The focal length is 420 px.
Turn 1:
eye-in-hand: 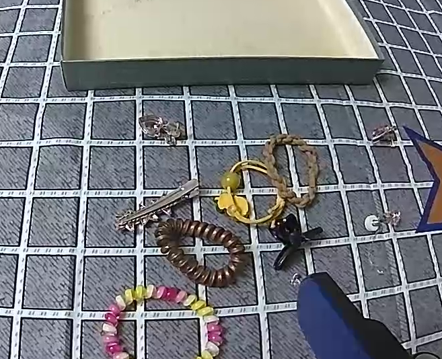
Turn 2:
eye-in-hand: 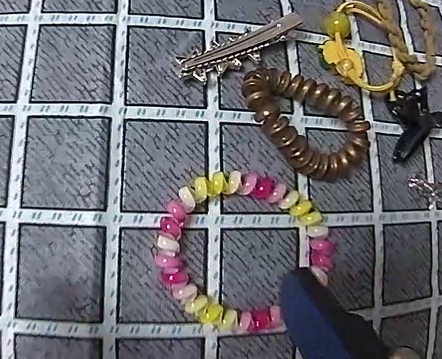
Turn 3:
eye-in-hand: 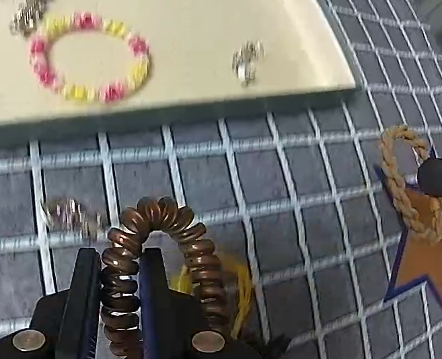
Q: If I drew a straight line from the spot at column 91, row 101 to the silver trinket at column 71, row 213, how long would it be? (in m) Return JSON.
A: {"answer_m": 0.067}
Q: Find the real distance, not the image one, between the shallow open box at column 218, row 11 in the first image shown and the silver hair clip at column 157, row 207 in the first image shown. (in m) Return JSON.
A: {"answer_m": 0.235}
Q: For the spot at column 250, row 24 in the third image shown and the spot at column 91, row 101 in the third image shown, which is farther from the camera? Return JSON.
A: {"answer": "spot at column 250, row 24 in the third image shown"}
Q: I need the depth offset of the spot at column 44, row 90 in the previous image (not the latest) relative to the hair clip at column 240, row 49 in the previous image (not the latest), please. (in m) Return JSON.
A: {"answer_m": -0.023}
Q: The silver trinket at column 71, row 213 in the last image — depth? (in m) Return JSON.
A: {"answer_m": 0.207}
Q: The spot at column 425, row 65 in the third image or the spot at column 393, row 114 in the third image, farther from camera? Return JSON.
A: {"answer": "spot at column 425, row 65 in the third image"}
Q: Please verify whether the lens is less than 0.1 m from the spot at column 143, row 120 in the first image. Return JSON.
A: {"answer": false}
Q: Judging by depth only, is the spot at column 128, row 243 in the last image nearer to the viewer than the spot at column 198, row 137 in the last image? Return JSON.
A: {"answer": true}
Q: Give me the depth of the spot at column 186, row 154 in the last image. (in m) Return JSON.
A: {"answer_m": 0.248}
